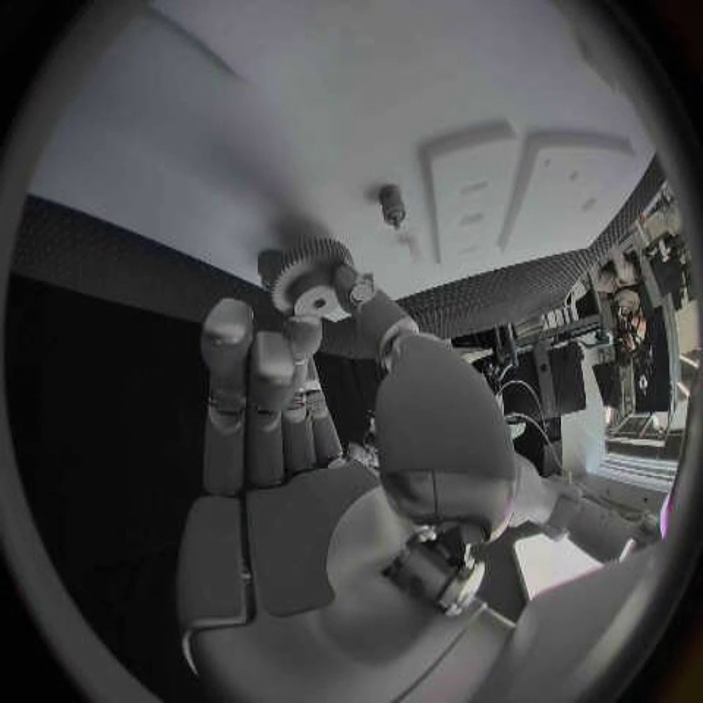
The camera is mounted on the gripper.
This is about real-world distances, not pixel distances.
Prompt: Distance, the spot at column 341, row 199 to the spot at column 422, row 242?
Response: Best guess: 0.079 metres.

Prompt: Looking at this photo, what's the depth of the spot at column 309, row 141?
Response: The camera is 0.070 metres from the spot at column 309, row 141.

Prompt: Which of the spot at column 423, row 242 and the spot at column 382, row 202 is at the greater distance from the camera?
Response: the spot at column 423, row 242

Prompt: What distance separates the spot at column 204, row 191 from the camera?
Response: Maybe 0.077 metres.

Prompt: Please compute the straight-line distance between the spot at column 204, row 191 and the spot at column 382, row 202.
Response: 0.101 metres or so.

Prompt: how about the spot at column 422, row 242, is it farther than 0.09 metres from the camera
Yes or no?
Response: yes

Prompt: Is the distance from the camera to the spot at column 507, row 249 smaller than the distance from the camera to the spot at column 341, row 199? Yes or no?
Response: no

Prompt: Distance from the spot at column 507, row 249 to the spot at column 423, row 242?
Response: Close to 0.098 metres.

